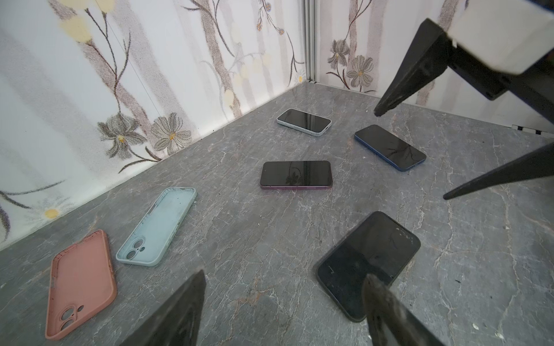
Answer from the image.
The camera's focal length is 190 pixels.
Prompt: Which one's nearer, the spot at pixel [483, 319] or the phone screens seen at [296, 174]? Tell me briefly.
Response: Closer: the spot at pixel [483, 319]

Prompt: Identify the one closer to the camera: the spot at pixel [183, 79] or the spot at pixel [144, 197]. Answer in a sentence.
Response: The spot at pixel [144, 197] sits closer.

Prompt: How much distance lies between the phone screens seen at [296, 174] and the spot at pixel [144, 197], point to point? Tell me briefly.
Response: Somewhere around 33.0 cm.

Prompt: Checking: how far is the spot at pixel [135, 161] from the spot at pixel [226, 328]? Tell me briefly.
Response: Around 45.8 cm, point to point.

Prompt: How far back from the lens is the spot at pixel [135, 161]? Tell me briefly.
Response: Around 50.2 cm.

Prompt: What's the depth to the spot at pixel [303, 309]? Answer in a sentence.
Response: It's 24.2 cm away.

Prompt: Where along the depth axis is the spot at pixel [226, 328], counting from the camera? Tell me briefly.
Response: 23.7 cm.

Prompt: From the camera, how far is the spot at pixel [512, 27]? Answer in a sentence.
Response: The depth is 7.8 cm.

